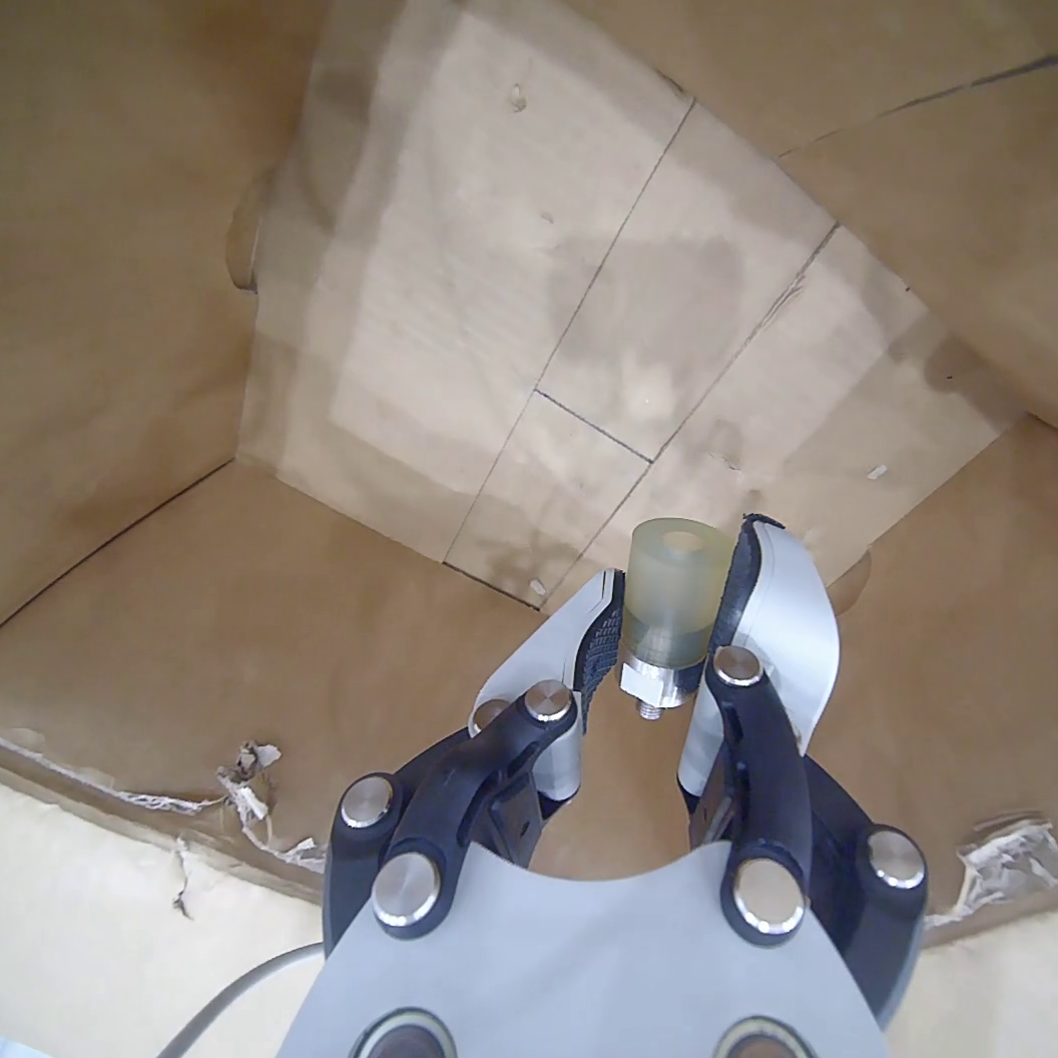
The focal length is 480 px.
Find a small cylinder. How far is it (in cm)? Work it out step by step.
Pixel: (666, 577)
Edges: (655, 712), (686, 519)
Span in pixels = sqrt((686 - 655)**2 + (712 - 519)**2) = 195 px
Actual span ~ 4.6 cm
Distance = focal length * actual span / span in pixels = 480 * 4.6 / 195 = 11.3 cm
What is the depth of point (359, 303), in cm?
18.6
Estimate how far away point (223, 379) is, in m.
0.190
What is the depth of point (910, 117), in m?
0.077
